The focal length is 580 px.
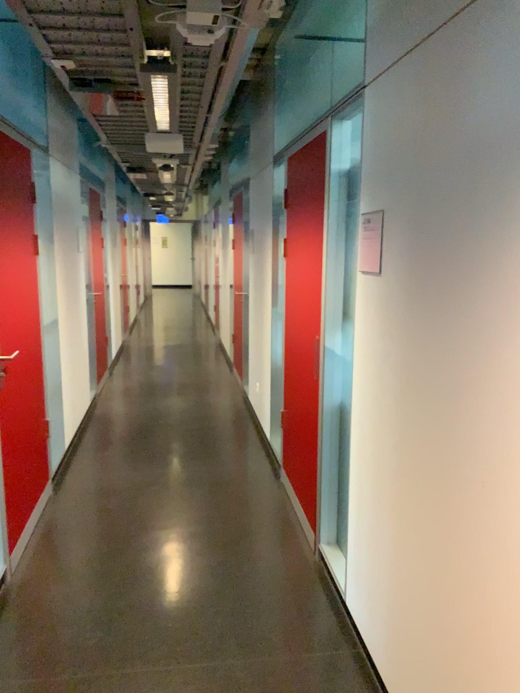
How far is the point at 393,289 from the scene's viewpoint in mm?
1863

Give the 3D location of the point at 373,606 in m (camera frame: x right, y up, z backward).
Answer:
(0.42, -0.97, -2.10)

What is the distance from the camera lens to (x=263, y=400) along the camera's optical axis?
4.58 meters

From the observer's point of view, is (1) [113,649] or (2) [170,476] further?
(2) [170,476]

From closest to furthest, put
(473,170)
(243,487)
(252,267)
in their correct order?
(473,170), (243,487), (252,267)

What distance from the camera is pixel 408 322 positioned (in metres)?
1.73

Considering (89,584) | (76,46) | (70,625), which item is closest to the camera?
(76,46)

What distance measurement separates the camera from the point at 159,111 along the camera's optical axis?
3.13 m

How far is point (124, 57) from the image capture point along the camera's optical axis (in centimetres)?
229

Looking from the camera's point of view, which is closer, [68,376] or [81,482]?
[81,482]

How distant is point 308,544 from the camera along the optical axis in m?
3.05

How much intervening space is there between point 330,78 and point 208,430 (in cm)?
289

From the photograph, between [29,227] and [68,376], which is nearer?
[29,227]

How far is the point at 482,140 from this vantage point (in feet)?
4.25

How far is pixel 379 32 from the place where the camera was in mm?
1930

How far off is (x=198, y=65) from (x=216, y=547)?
2.32m

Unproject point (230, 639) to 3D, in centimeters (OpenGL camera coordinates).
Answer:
(-12, -122, -235)

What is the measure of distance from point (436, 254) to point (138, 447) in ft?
11.4

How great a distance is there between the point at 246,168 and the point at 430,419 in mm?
3665

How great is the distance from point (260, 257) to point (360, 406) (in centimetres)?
251

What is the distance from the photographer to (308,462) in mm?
3160

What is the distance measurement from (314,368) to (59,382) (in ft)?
6.19

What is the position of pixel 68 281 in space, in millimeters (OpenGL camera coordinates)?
(-1404, 421, -4258)
